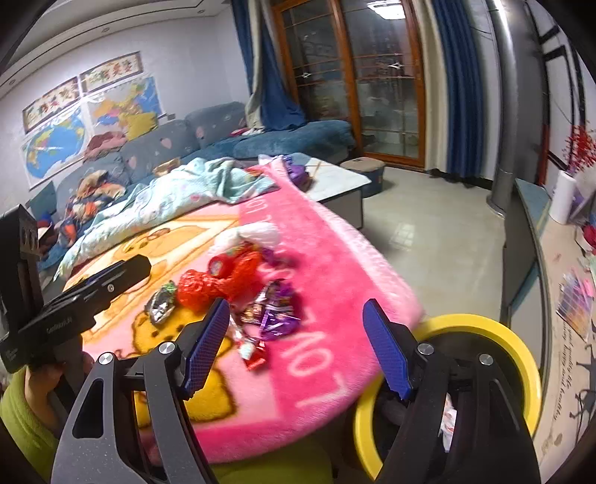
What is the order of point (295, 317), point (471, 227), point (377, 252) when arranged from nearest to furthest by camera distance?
point (295, 317) < point (377, 252) < point (471, 227)

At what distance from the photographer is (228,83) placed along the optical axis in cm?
275.2

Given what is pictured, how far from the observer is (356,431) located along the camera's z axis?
0.18 m

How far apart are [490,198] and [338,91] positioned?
1.93 metres

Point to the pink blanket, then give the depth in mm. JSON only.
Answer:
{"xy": [328, 283], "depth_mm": 307}

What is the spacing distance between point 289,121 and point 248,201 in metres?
2.09

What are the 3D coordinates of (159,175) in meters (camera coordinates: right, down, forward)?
(-0.651, -0.329, 0.913)

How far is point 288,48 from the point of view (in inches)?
80.72

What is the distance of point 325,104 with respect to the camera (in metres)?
2.36

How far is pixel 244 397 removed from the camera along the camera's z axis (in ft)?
0.64

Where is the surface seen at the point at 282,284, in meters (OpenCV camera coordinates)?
(-0.018, 0.053, 0.302)

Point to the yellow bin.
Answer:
[522, 357]

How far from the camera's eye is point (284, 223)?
455mm

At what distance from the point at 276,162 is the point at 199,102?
276.8 centimetres

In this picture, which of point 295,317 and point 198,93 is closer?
point 295,317

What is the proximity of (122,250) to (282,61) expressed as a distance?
2.81 meters

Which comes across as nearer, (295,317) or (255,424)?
(255,424)

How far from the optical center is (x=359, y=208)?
100.9cm

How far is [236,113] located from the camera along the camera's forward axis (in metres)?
2.73
